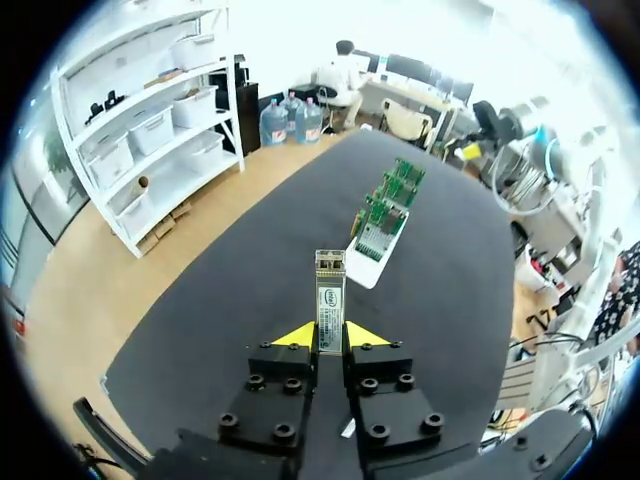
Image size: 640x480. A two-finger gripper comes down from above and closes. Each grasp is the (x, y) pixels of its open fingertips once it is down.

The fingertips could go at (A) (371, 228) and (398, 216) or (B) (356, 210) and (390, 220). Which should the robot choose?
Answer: A

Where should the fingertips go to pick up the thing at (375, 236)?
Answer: [[353, 206], [406, 233]]

